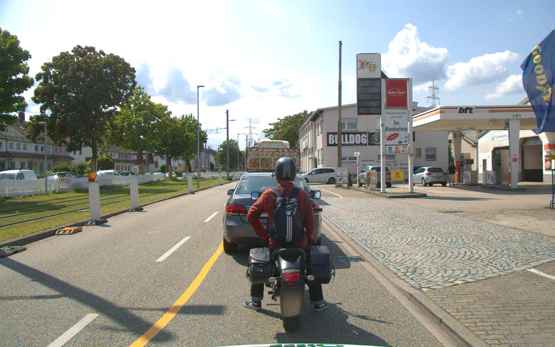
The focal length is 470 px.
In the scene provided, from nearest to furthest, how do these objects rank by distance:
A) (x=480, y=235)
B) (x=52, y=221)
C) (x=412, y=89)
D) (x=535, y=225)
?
(x=480, y=235) → (x=535, y=225) → (x=52, y=221) → (x=412, y=89)

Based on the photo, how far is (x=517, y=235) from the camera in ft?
31.9

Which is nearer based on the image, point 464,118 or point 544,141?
point 464,118

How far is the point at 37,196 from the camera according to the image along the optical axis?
29.2 meters

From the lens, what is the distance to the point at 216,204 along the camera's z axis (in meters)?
20.6

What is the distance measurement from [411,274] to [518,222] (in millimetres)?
6808

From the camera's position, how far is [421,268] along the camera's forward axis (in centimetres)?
721

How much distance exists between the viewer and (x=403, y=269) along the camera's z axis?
24.0 ft

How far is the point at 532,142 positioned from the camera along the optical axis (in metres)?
40.8

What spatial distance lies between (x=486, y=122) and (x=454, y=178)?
5382 millimetres

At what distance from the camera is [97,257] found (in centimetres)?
846

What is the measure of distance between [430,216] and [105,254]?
373 inches

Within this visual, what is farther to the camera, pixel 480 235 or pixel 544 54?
pixel 544 54

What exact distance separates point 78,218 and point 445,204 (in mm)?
13732

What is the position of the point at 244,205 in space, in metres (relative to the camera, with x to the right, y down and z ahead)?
(-0.64, 0.57, 8.02)

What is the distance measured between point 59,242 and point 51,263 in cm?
274

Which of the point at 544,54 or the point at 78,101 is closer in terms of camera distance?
the point at 544,54

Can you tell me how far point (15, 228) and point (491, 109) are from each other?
26.1 m

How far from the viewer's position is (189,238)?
10.6 m

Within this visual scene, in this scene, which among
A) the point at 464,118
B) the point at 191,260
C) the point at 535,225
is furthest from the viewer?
the point at 464,118

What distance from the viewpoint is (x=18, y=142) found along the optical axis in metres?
62.5

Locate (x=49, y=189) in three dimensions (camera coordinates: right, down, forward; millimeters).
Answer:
(-15752, 1205, 31607)

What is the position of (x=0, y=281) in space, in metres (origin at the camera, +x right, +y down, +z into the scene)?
(-4.18, 1.56, 6.93)
